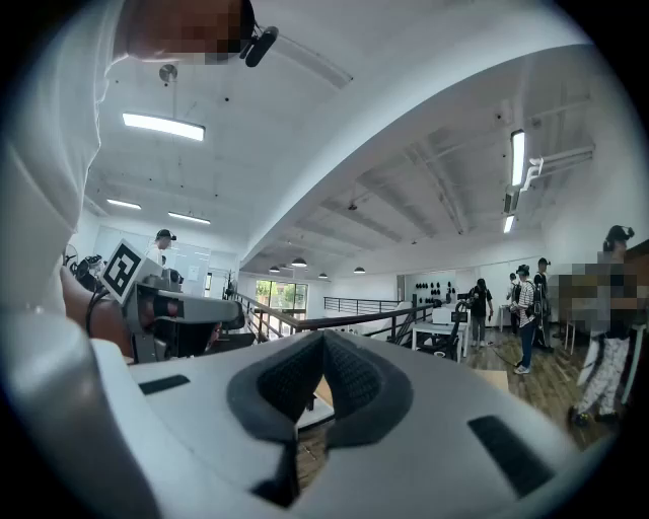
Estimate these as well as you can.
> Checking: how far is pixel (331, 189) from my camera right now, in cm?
127.0 cm
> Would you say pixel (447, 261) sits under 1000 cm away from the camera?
yes
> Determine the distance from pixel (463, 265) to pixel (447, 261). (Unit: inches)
24.9 in
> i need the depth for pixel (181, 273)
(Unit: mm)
3766 mm
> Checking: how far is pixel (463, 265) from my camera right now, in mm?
4376 mm
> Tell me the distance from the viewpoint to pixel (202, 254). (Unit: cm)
416.8 cm
